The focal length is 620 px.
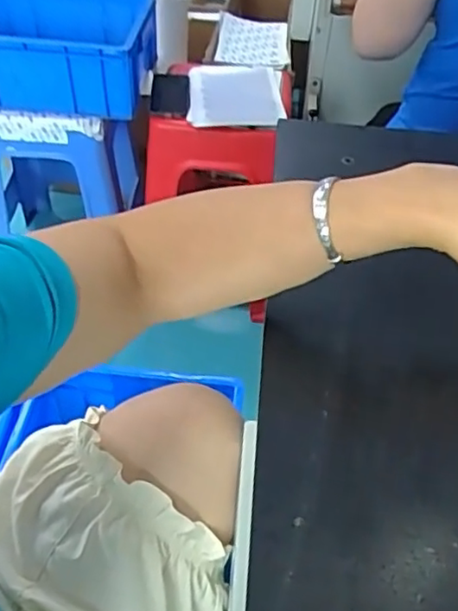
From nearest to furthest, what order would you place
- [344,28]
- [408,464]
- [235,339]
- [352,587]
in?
1. [352,587]
2. [408,464]
3. [344,28]
4. [235,339]

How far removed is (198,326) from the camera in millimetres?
1517

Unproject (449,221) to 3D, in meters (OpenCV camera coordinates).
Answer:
(0.128, -0.048, 0.366)

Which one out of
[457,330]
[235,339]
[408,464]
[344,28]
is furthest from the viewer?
[235,339]

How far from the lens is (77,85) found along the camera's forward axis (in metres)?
1.190

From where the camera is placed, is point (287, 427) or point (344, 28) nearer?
point (287, 427)

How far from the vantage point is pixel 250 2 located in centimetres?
195.5

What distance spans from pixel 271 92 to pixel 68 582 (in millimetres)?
1028

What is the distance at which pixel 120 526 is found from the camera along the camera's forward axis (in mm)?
457

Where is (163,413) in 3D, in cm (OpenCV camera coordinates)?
(-5.3, 8.8, 49.9)

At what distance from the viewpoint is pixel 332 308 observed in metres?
0.454

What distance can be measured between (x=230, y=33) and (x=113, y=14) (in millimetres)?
380

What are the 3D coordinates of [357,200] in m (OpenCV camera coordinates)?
(0.078, -0.063, 0.386)

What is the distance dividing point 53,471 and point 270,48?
4.400 ft

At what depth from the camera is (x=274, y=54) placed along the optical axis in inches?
61.35

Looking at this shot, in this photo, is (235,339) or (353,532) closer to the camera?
(353,532)

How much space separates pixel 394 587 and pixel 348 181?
0.787ft

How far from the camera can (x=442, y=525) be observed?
34.5 centimetres

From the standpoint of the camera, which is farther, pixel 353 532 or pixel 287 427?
pixel 287 427

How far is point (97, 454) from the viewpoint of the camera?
1.546ft

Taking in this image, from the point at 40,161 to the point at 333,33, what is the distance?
26.16 inches

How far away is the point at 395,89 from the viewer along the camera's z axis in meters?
1.295

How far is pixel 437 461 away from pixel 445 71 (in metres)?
0.637
